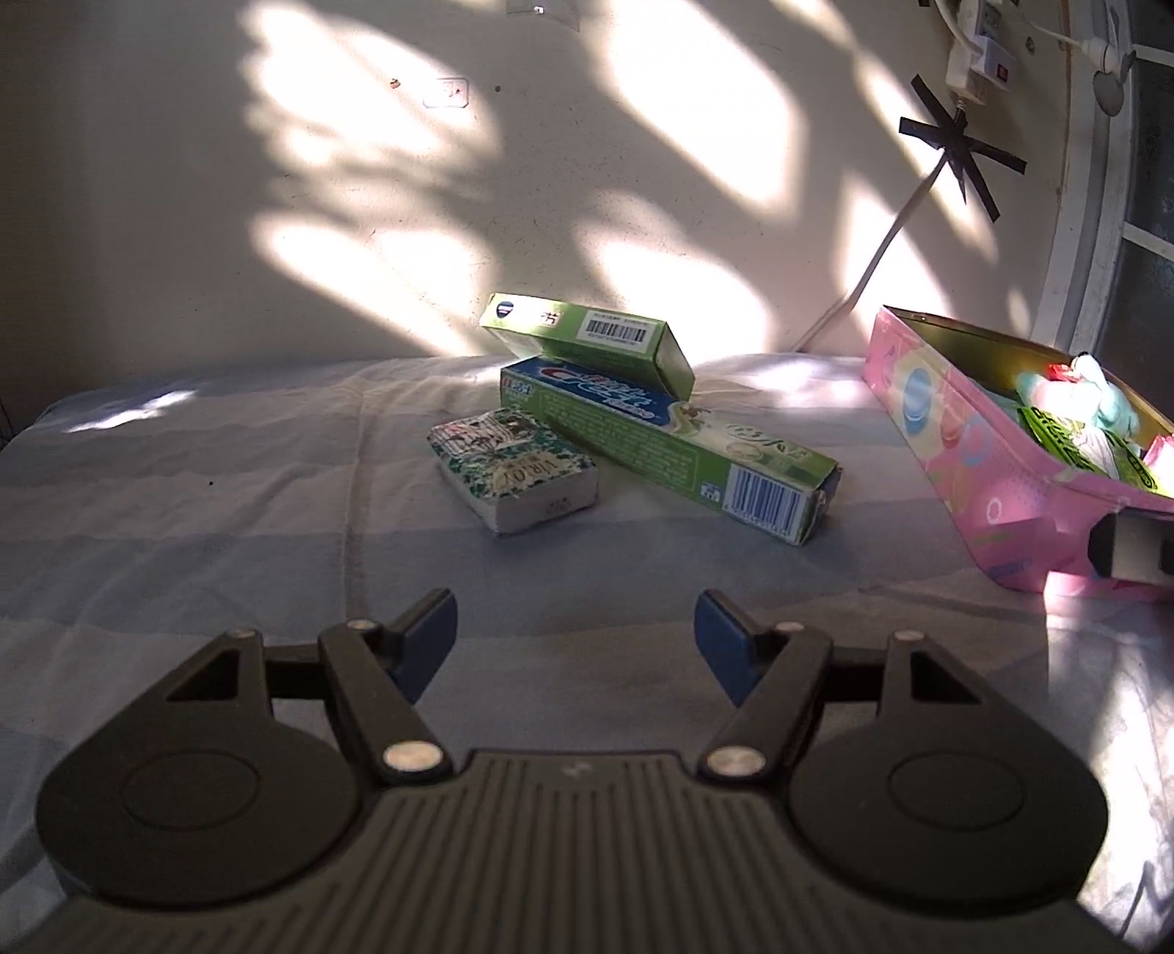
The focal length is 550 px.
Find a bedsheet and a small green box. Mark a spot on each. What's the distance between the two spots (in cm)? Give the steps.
Bedsheet: pixel (169, 514), depth ≈ 23.3 cm
Small green box: pixel (768, 481), depth ≈ 23.4 cm
Difference across the image ≈ 30.3 cm
Depth difference = 23.4 − 23.3 = 0.1 cm
Distance = √(difference across the image² + depth difference²) = √(30.3² + 0.1²) = 30.3 cm
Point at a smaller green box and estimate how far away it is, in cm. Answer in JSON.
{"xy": [637, 349], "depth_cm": 29.7}
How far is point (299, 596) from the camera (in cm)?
19.7
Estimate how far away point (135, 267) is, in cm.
33.8
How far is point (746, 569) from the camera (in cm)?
22.4
